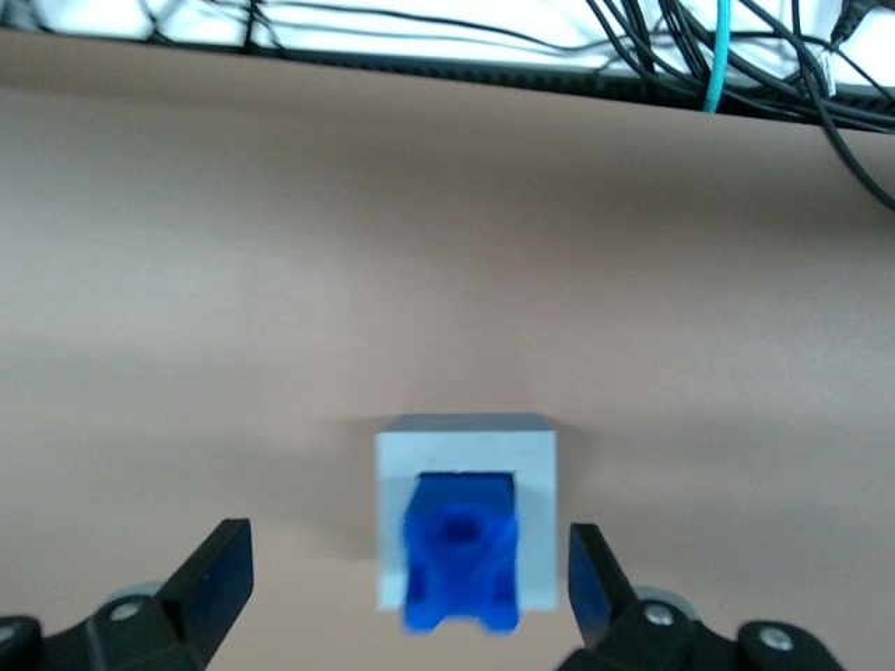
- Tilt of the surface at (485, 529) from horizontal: 19°
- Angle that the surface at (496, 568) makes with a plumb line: 85°
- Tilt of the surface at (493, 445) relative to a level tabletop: 5°
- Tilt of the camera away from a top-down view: 3°
